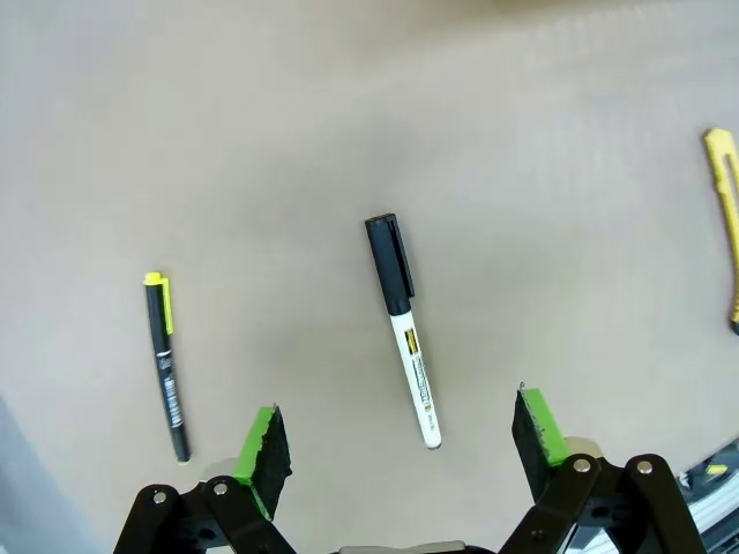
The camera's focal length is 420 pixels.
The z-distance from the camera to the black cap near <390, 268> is 0.208 metres.
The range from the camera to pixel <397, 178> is 0.205 metres.
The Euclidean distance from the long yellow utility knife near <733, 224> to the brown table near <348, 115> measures 0.249 metres.
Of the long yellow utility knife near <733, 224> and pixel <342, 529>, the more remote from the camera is pixel <342, 529>.
